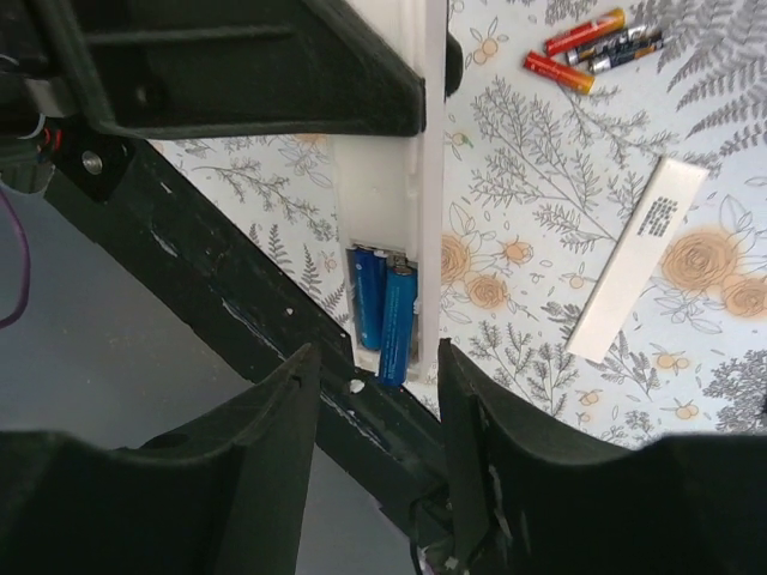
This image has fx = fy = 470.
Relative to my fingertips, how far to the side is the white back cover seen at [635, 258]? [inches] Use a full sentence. The lateral shift required before the jaws line up with the white back cover seen at [635, 258] is 6.7 inches to the right.
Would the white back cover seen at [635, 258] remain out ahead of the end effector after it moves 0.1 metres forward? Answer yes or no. Yes.
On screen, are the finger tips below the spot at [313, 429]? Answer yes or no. No.
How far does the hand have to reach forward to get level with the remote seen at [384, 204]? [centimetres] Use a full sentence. The axial distance from the jaws to the remote seen at [384, 204] is 2.4 centimetres.
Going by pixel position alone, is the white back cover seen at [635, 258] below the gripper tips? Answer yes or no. No.
